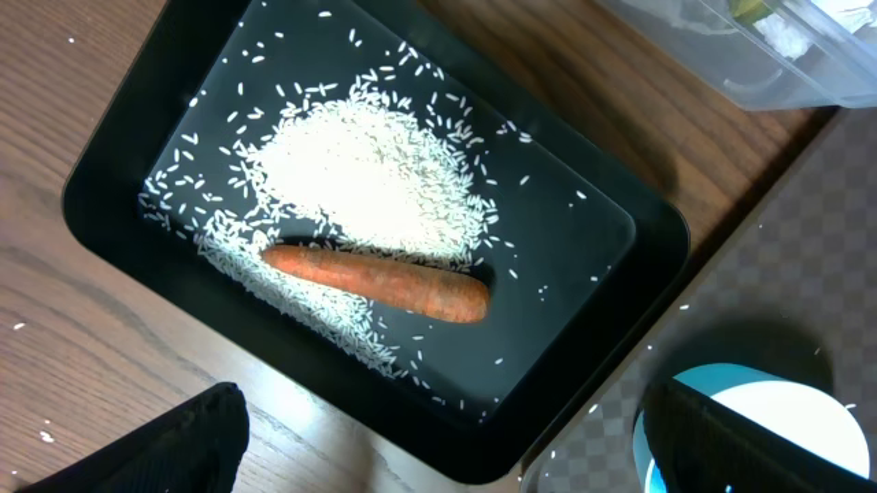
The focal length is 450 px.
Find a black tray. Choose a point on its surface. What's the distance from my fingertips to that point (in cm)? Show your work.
Where the fingertips would meet: at (437, 404), depth ~ 9.5 cm
Black tray: at (562, 337), depth ~ 26.8 cm
Ahead = object depth - fingertip depth = 26.8 - 9.5 = 17.3 cm
Right of the fingertips ~ 7.3 cm
Down from the fingertips ~ 2.1 cm
Distance = sqrt(ahead**2 + right**2 + down**2) = sqrt(17.3**2 + 7.3**2 + 2.1**2) = 18.9 cm
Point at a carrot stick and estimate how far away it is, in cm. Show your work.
Location: (443, 295)
Edge pixels: (261, 256), (486, 304)
Apparent size = sqrt((486 - 261)**2 + (304 - 256)**2) = 230 px
Actual size ~ 12.9 cm
Distance from the camera = focal length * actual size / apparent size = 450 * 12.9 / 230 = 25.2 cm
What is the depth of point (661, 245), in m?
0.239
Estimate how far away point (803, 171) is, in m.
0.252
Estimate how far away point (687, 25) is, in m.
0.211
